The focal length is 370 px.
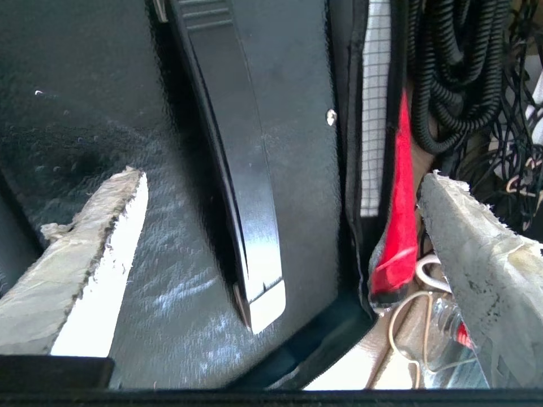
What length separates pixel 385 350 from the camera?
2.127ft

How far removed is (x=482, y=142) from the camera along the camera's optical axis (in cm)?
66.2

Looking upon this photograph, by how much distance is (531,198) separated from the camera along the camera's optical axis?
0.742 meters

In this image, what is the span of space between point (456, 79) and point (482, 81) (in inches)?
2.49

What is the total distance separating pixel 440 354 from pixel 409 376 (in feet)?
0.356

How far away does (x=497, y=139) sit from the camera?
2.155 ft

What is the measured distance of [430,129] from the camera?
1.796ft

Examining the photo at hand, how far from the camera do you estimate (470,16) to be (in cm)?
48.1

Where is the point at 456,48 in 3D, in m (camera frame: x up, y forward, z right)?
(0.196, 0.466, 0.233)

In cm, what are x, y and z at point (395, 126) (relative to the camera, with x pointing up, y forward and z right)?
(4.8, 23.1, 7.7)

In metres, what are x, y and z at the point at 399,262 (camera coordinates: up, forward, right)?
(-0.045, 0.285, 0.098)

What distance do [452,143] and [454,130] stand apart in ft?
0.074

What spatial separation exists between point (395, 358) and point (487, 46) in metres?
0.535

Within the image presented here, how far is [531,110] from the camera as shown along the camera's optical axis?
2.142 feet

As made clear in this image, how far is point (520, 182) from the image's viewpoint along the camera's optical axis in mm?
684

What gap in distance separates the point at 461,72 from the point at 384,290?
36.8 centimetres

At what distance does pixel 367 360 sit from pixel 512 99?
1.662 feet

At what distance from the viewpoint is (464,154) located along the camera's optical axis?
62.6 centimetres
